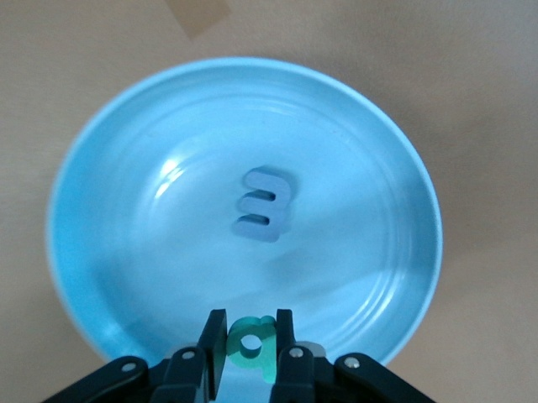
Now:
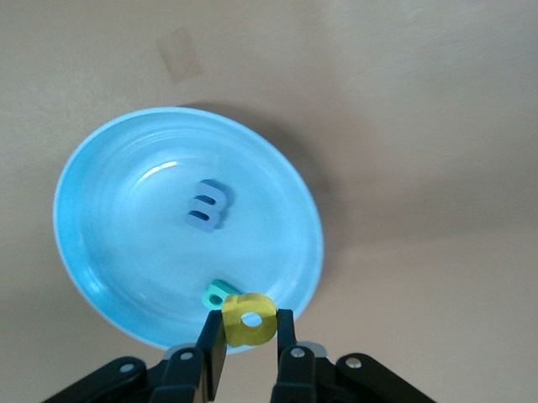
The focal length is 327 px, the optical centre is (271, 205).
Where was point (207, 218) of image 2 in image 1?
[266, 221]
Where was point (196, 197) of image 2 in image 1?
[247, 195]
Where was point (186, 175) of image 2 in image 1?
[226, 167]
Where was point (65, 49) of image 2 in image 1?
[25, 18]
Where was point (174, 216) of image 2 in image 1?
[218, 229]
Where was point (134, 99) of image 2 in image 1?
[136, 74]
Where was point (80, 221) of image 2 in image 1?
[89, 262]
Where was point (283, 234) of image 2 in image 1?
[376, 224]
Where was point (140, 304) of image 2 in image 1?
hidden
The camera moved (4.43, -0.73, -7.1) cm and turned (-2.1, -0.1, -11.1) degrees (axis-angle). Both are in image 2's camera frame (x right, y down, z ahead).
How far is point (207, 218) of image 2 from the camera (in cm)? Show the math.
In image 1: (266, 221)
Lens distortion: small
Without the rotation = (266, 221) rotated by (2.1, 0.1, 11.1) degrees = (265, 208)
Shift in x = 265 - 207 = 58 px
Pixels from centre = 265 - 271 = -6 px
Depth = (focal length * move right - pixels from centre * move ahead) / shift = (327 * 4.43 - (-6) * (-7.1)) / 58 = (1448.61 - 42.6) / 58 = 1406.01 / 58 = 24.2 cm
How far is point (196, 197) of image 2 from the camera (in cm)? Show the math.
In image 1: (247, 195)
Lens distortion: small
Without the rotation = (247, 195) rotated by (2.1, 0.1, 11.1) degrees = (251, 179)
Shift in x = 251 - 196 = 55 px
Pixels from centre = 251 - 271 = -20 px
Depth = (focal length * move right - pixels from centre * move ahead) / shift = (327 * 4.43 - (-20) * (-7.1)) / 55 = (1448.61 - 142) / 55 = 1306.61 / 55 = 23.8 cm
